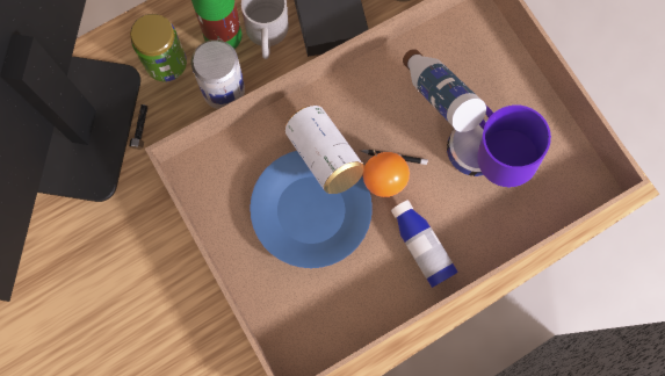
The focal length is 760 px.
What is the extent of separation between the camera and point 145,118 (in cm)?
116.3

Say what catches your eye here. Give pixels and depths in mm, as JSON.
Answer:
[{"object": "bottle", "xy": [445, 91], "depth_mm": 1047}, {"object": "can", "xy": [324, 150], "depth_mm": 1062}, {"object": "mug", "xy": [265, 11], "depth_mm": 1213}]

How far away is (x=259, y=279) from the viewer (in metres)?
1.118

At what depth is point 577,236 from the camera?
114.7 centimetres

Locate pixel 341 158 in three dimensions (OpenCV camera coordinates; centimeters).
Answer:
(1.3, -4.1, 105.4)

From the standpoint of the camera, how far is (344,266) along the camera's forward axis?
1.125 m

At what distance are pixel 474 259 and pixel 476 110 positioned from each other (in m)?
0.232

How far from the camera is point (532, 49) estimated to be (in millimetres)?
1192

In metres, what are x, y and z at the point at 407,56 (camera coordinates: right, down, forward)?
(0.113, -0.197, 1.141)

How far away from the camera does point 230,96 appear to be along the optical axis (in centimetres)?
112.9

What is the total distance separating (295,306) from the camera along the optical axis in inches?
43.70

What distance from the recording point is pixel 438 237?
113.8 cm

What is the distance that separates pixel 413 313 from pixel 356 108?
0.324m
